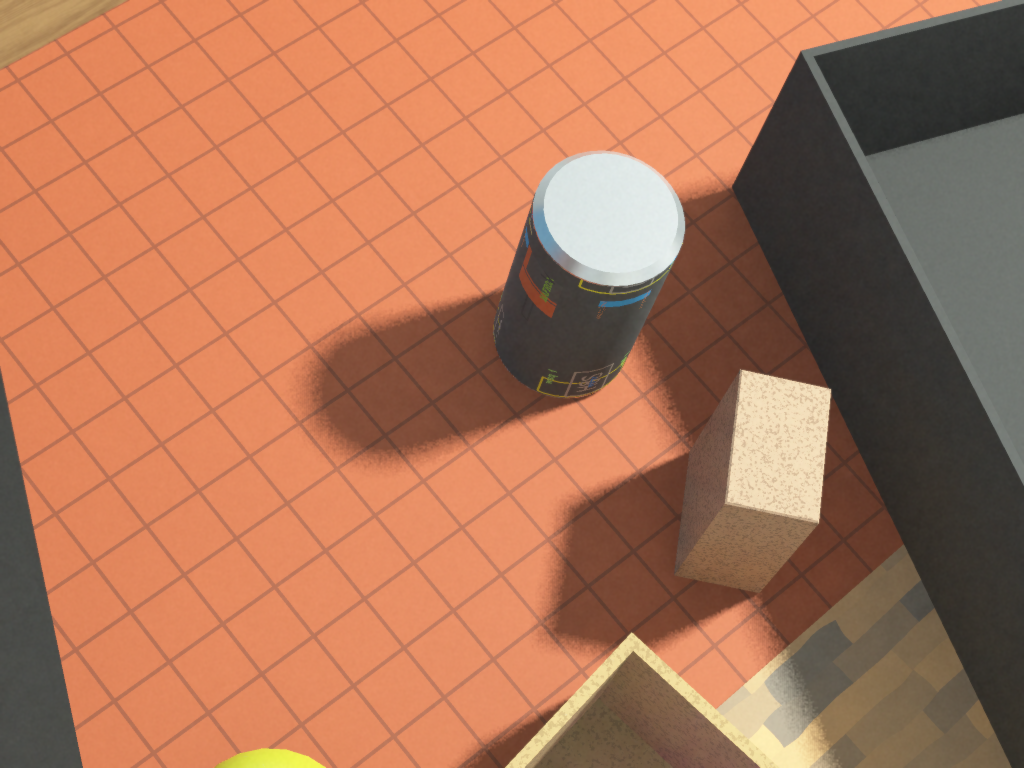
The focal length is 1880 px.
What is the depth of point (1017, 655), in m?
0.814
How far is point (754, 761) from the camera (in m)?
0.752
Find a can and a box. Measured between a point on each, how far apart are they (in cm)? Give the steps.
Can: at (586, 272), depth ≈ 78.3 cm
Box: at (753, 482), depth ≈ 78.5 cm
Gap across the image ≈ 11.2 cm
Depth gap = 78.5 - 78.3 = 0.2 cm
Distance = √(gap across the image² + depth gap²) = √(11.2² + 0.2²) = 11.2 cm
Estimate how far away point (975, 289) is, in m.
0.948
